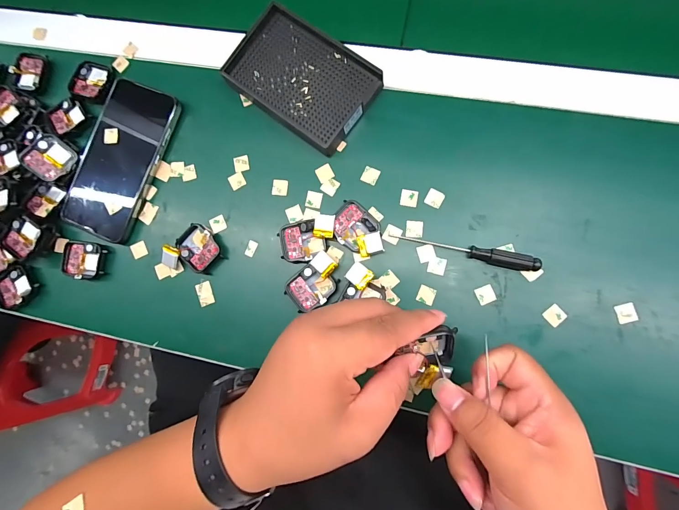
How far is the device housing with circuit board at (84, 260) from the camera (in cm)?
35.3
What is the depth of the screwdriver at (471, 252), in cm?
30.6
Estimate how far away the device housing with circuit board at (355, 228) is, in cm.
31.8
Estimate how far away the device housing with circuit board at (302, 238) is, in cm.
32.5
